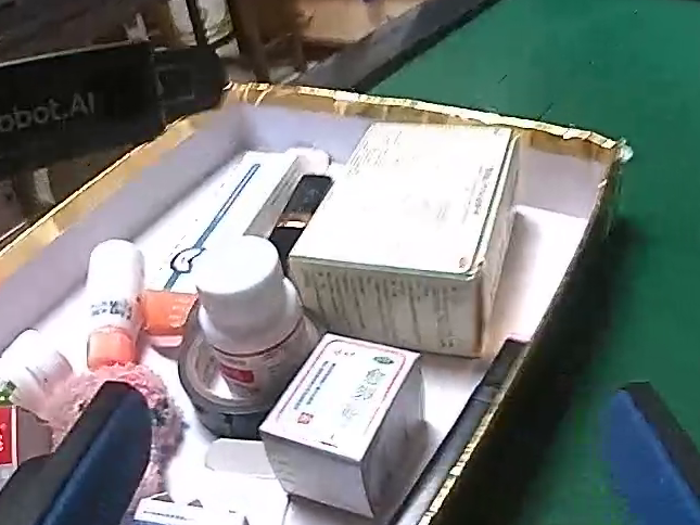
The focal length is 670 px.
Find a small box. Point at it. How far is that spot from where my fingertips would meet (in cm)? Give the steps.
Where the fingertips would meet: at (382, 395), depth ≈ 12.9 cm
Small box: at (345, 419), depth ≈ 18.1 cm
Forward = object depth − fingertip depth = 18.1 − 12.9 = 5.2 cm
Right of the fingertips ≈ -1.0 cm
Down from the fingertips ≈ 2.2 cm
Distance = √(forward² + right² + down²) = √(5.2² + (-1.0)² + 2.2²) = 5.7 cm
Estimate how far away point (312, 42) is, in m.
2.481
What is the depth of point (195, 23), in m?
2.348
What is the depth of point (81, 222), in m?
0.297
